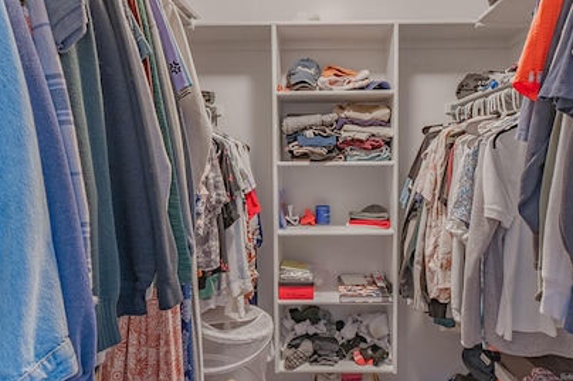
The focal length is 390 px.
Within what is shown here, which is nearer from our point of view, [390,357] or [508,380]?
[508,380]

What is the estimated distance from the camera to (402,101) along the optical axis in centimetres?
227

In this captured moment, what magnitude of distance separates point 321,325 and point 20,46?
205cm

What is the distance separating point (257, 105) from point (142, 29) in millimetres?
1480

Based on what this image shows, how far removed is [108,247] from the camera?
67cm

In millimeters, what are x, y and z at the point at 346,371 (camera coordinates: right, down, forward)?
(321, 935, 2051)

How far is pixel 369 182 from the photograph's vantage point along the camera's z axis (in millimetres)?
2316

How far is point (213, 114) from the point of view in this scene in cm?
201

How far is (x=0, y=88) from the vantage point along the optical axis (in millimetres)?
466

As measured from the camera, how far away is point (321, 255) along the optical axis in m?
2.37

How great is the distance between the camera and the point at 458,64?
86.1 inches

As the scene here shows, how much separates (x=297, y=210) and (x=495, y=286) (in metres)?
1.28

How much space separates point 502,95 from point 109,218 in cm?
138

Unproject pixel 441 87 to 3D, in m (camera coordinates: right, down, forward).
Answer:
(0.92, -0.61, 2.22)

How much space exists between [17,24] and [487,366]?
89.6 inches

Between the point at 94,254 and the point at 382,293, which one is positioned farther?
the point at 382,293

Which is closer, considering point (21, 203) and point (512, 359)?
point (21, 203)

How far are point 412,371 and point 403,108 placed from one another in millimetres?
1581

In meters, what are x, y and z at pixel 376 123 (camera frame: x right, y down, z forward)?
(0.49, -0.36, 2.07)

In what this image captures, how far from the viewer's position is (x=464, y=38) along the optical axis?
83.4 inches

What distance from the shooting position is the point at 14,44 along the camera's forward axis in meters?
0.48

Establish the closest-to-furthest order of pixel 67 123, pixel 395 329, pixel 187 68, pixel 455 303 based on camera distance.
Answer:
1. pixel 67 123
2. pixel 187 68
3. pixel 455 303
4. pixel 395 329

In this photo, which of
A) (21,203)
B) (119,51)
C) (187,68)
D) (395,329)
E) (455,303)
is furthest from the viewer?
(395,329)
